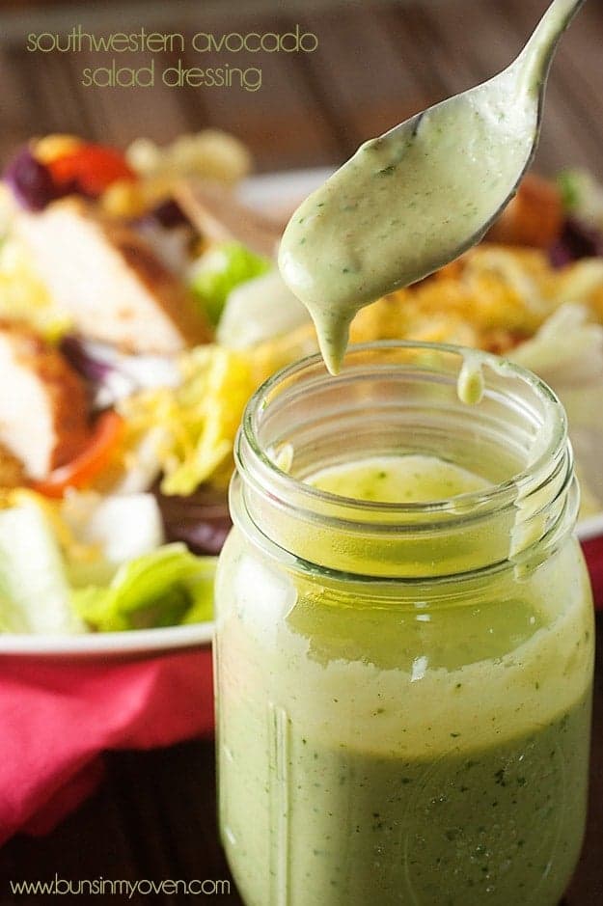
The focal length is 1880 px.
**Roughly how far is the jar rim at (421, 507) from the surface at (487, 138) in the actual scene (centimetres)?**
8.2

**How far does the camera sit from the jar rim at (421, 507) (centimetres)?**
37.7

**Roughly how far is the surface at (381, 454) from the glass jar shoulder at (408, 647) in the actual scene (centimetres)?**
7.8

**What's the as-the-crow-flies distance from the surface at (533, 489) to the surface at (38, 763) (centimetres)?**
15.5

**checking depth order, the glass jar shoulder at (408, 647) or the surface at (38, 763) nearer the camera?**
glass jar shoulder at (408, 647)

